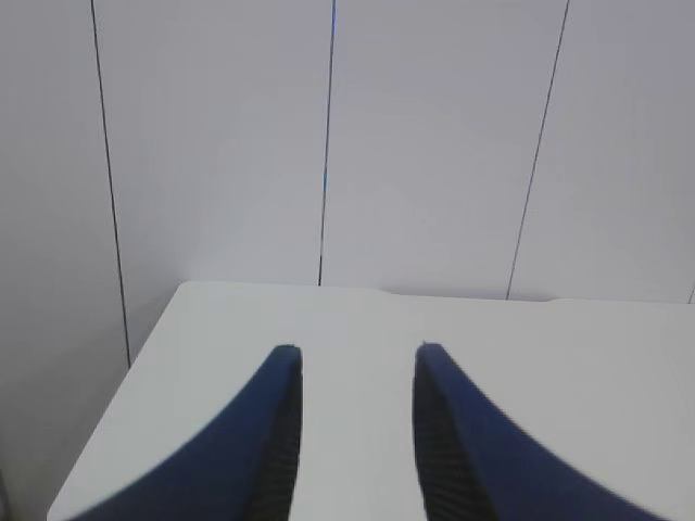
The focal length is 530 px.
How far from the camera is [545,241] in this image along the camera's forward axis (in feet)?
3.560

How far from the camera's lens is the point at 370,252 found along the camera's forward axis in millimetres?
1077

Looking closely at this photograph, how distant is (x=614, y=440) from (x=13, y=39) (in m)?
1.100

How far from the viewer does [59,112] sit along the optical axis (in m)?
0.931

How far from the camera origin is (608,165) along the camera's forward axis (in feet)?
3.368

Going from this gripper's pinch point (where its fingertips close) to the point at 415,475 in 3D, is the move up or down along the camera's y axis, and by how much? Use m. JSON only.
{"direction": "down", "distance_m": 0.243}

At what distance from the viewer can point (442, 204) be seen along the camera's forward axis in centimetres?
104.3

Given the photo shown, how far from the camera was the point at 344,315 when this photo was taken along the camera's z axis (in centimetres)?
99.3

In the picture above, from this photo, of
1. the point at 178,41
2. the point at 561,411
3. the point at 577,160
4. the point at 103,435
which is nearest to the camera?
the point at 103,435

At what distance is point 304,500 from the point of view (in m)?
0.594

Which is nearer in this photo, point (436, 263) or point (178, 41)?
point (178, 41)

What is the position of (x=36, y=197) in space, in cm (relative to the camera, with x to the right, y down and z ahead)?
(-57.5, -8.5, 99.5)

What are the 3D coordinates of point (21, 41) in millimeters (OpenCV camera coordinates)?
(-535, -329, 880)

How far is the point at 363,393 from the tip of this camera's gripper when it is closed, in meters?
0.685

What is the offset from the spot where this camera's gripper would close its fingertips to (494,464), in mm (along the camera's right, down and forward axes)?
(17, -5, -47)

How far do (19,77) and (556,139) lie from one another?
950 millimetres

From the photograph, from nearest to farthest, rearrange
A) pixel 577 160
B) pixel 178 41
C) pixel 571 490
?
pixel 571 490 < pixel 178 41 < pixel 577 160

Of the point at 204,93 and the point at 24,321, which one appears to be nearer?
the point at 204,93

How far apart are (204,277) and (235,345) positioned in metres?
0.257

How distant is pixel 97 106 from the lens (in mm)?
932

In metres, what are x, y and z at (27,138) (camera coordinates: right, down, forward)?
(-0.563, -0.184, 0.948)

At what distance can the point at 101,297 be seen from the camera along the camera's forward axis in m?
1.092

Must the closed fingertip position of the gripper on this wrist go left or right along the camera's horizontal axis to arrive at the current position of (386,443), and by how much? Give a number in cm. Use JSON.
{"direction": "right", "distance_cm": 4.6}

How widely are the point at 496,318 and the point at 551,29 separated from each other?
0.526m

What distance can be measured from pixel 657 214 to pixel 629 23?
1.237ft

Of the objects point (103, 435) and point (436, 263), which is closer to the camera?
point (103, 435)

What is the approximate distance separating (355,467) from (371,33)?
0.678m
